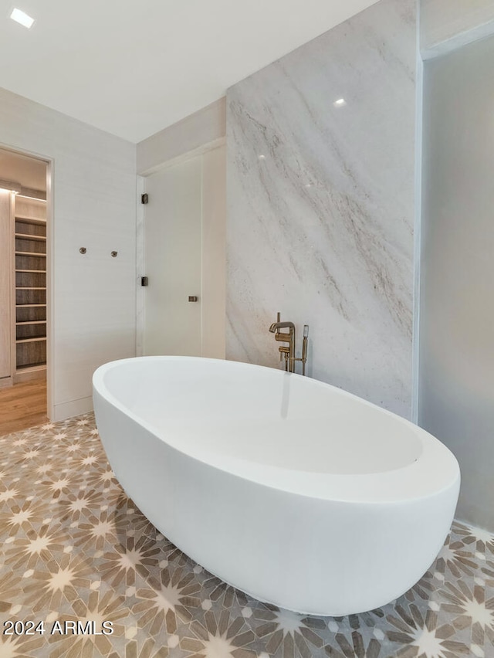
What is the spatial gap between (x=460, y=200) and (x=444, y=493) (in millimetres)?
1181

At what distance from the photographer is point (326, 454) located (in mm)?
1353

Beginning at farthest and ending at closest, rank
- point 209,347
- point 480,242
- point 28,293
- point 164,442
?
point 28,293
point 209,347
point 480,242
point 164,442

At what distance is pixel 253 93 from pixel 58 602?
2469mm

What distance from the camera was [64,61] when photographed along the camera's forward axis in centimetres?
187

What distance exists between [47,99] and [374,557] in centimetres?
301

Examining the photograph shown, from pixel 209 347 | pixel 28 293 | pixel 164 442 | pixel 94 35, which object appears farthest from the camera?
pixel 28 293

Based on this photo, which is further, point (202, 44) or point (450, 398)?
point (202, 44)

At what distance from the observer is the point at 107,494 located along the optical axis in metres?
1.58

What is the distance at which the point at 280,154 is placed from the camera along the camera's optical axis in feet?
5.99

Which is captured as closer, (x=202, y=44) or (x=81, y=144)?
(x=202, y=44)

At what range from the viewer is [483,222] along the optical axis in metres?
1.32

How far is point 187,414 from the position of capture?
175 centimetres

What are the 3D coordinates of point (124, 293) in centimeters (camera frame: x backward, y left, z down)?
(-289, 106, -31)

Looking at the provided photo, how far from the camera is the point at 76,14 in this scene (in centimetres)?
153

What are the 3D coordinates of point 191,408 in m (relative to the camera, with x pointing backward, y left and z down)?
(-1.76, 0.30, 0.42)

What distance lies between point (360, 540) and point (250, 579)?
313 millimetres

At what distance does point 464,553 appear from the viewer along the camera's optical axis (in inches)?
48.9

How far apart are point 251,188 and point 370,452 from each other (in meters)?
1.56

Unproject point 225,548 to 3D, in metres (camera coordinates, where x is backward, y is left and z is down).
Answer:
(-0.81, 0.05, 0.53)

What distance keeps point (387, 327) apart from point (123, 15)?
1876 millimetres

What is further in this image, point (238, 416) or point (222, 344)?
point (222, 344)

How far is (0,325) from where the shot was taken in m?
3.44
